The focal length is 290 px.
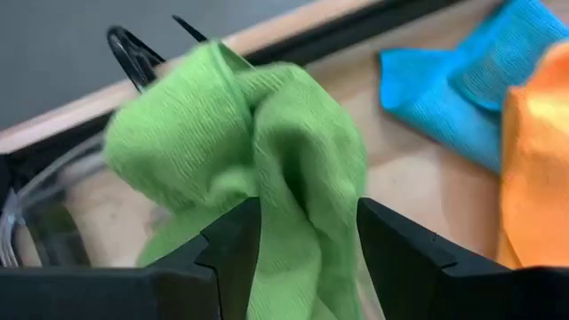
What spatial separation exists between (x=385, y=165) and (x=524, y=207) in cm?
9.0

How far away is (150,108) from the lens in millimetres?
133

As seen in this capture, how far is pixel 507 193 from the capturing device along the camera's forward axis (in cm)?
18.1

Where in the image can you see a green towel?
[259, 169]

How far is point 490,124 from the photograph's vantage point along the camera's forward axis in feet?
0.699

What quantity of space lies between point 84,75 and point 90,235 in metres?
0.133

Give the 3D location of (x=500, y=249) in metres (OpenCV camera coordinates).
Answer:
(0.144, 0.058, 0.191)

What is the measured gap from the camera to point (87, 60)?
0.787ft

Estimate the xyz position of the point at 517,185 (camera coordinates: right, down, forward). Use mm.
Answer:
(144, 14, 177)

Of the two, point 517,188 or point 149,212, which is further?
point 149,212

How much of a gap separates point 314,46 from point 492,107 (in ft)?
0.464

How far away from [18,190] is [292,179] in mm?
227

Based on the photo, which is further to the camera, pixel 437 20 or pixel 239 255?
pixel 437 20

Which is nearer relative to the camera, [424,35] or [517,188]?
[517,188]

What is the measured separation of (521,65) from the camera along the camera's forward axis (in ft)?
0.694

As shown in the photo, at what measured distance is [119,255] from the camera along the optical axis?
0.233 metres

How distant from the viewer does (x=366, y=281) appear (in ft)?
0.738

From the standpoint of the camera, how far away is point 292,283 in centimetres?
15.6
